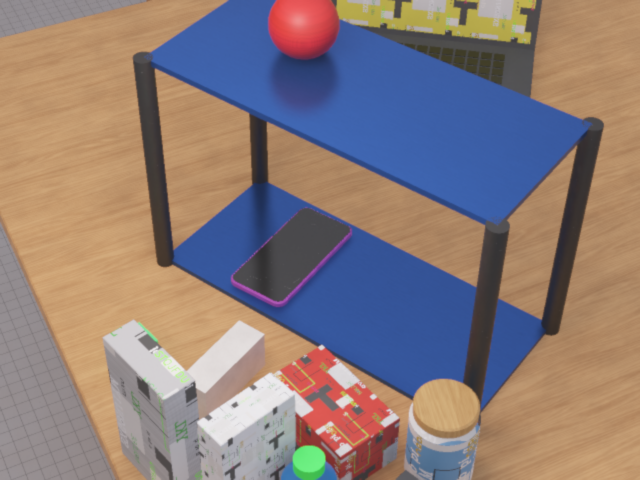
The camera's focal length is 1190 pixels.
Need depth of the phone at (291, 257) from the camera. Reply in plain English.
In camera coordinates, the phone at (291, 257) has a depth of 1.433 m.
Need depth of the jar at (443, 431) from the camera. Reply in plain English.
In camera coordinates, the jar at (443, 431) has a depth of 1.131 m.
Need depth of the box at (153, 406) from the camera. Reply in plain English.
In camera coordinates, the box at (153, 406) has a depth of 1.093 m.
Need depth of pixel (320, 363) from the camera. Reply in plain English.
In camera coordinates, pixel (320, 363) has a depth of 1.243 m.
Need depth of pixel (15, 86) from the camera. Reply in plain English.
In camera coordinates, pixel (15, 86) has a depth of 1.705 m.
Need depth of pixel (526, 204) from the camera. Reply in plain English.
In camera coordinates, pixel (526, 204) has a depth of 1.531 m.
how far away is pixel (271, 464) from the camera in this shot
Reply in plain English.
The camera is separated from pixel (271, 464) by 1.125 m.
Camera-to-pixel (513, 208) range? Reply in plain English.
The distance between the lens and pixel (513, 208) is 1.078 m.
